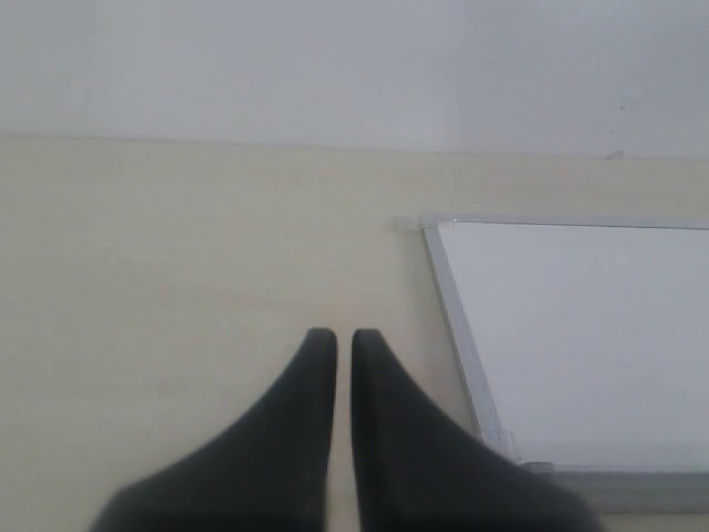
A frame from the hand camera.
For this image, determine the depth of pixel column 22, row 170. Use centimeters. 60.3 cm
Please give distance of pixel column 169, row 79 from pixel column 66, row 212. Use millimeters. 196 mm
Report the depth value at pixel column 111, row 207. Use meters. 0.546 m
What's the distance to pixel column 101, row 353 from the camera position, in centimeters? 38.6 cm
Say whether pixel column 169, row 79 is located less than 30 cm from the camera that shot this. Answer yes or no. no
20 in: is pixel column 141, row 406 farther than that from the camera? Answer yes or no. no
